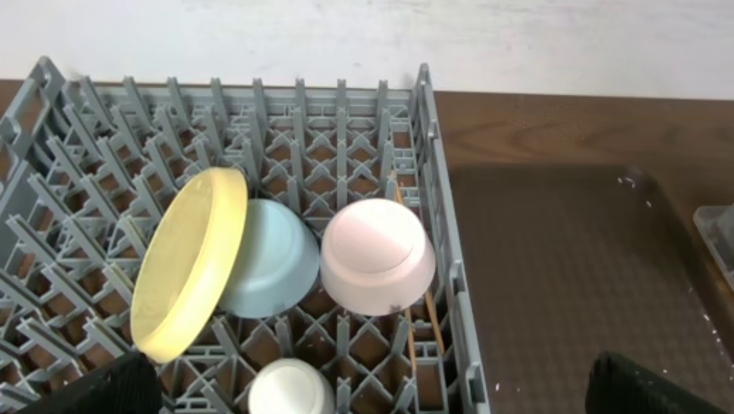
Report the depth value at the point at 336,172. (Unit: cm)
Close to 60.5 cm.

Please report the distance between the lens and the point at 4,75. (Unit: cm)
I'd say 68.7 cm.

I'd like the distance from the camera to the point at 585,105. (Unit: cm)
Maybe 71.5 cm.

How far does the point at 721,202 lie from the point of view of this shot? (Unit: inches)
Maybe 24.1 in.

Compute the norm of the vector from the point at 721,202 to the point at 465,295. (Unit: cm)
Close to 44.8 cm.

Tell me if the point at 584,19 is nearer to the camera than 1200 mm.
Yes.

